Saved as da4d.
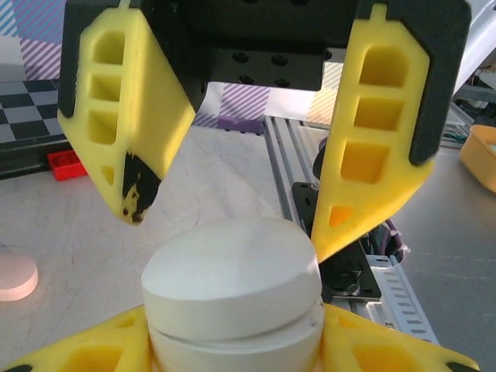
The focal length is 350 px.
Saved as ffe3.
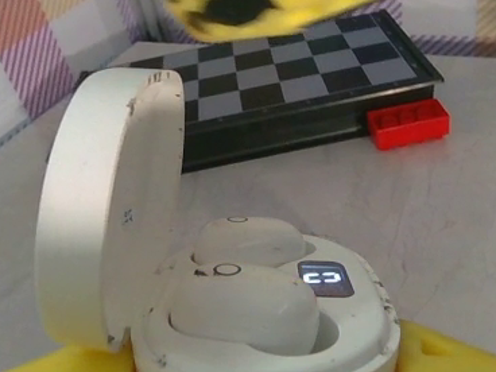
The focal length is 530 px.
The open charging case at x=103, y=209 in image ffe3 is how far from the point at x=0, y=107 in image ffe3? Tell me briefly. About 63.1 centimeters.
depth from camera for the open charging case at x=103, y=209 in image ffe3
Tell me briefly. Maybe 5.8 centimeters.
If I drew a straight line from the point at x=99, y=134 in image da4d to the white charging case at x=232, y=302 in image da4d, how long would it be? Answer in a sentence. They're about 7.4 centimeters apart.
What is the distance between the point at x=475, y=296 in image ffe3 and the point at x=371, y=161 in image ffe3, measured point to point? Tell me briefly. 15.6 centimeters
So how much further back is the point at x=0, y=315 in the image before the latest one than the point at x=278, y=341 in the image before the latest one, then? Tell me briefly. Something like 23.1 centimeters.
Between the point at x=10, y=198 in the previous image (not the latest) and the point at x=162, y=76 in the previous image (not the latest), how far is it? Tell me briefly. Roughly 38.2 centimeters.
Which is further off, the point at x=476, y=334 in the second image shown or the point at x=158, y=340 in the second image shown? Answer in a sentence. The point at x=476, y=334 in the second image shown is further.
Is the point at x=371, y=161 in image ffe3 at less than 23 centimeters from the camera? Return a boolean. false
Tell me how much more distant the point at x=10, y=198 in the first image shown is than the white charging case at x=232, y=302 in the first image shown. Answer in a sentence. My estimate is 33.9 centimeters.
